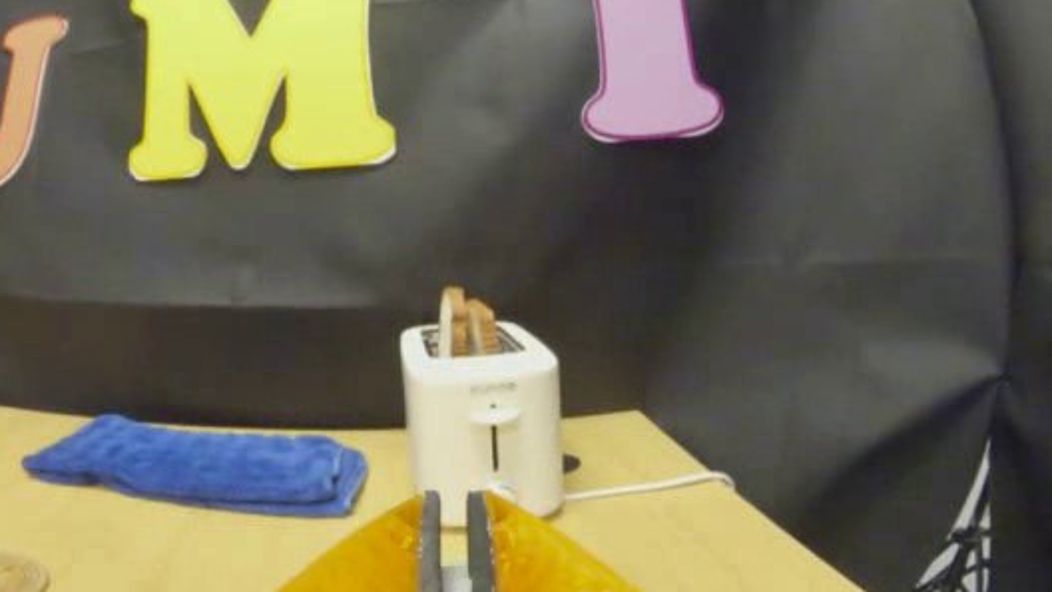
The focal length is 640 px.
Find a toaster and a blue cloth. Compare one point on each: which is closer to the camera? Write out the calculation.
Toaster: pixel (477, 399), depth ≈ 45.3 cm
Blue cloth: pixel (202, 469), depth ≈ 54.3 cm
Comparison: 45.3 < 54.3
Closer: toaster
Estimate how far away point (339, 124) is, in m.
0.694
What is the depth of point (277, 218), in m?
0.695
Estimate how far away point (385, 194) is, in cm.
68.5
